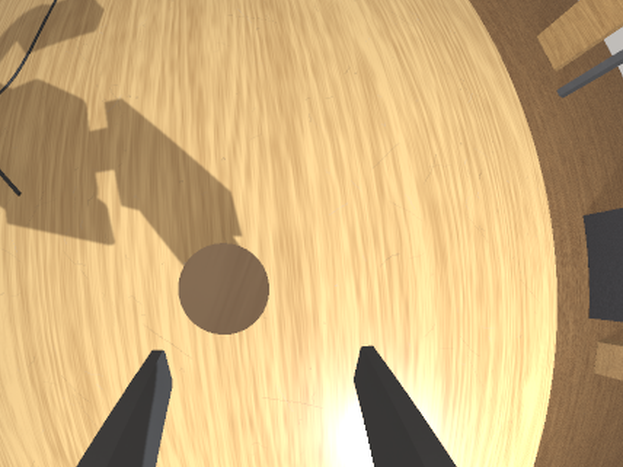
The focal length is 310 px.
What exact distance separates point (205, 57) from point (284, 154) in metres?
0.096

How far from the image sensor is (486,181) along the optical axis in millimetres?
216

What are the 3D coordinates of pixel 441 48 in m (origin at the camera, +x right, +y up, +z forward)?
(0.123, 0.168, 0.231)

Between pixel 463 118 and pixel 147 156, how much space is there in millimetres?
235

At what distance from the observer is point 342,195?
189 mm

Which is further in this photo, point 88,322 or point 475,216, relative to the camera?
point 475,216

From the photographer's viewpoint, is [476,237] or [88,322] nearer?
[88,322]

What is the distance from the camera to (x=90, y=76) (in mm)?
170

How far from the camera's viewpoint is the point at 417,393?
0.182m

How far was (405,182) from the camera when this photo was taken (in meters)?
0.199

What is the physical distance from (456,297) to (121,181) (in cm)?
23.4

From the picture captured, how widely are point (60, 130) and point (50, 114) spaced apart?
0.074 ft

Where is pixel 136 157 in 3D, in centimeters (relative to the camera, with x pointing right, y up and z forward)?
(-10.8, 5.1, 16.8)

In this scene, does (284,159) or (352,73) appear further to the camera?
(352,73)

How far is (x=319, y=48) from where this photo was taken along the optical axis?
0.205 metres

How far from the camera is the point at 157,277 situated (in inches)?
6.34

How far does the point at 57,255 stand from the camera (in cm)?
14.9

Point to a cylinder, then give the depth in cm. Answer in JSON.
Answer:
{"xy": [223, 288], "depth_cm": 10.1}
